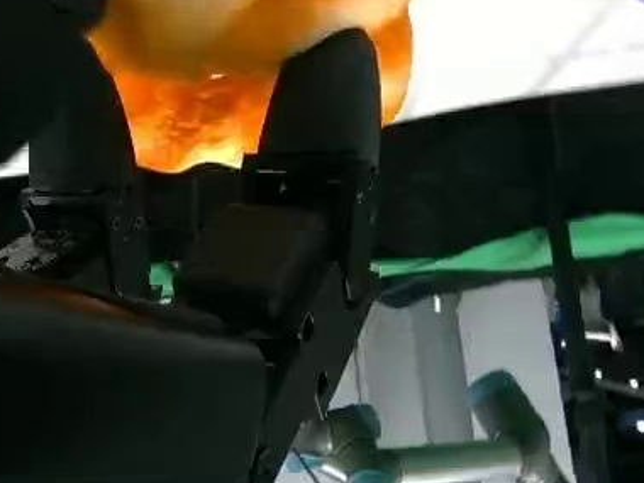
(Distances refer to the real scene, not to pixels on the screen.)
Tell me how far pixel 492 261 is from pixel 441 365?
74.7 centimetres

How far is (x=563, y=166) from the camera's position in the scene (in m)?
0.83

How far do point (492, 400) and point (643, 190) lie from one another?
71.8 cm

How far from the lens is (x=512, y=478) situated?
4.559 ft

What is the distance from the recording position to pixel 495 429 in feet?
4.58

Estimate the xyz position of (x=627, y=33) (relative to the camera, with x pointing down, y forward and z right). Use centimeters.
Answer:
(-12.0, 38.1, 17.4)

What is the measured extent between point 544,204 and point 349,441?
610 millimetres

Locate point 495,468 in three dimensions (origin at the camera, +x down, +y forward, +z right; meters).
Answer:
(0.429, 1.327, 0.327)

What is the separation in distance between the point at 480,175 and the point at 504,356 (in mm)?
1051

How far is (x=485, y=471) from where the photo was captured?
131.7 cm

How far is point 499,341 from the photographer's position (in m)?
1.79

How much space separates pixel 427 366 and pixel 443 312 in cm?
13.3

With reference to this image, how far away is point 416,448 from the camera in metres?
1.27

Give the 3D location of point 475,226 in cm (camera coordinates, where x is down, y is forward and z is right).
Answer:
(-2.1, 84.8, 19.0)

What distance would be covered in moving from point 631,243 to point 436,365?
0.76 meters

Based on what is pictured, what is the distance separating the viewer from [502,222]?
83.8 cm

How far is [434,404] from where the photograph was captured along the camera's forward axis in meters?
1.62

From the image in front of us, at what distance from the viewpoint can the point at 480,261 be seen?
0.92 m
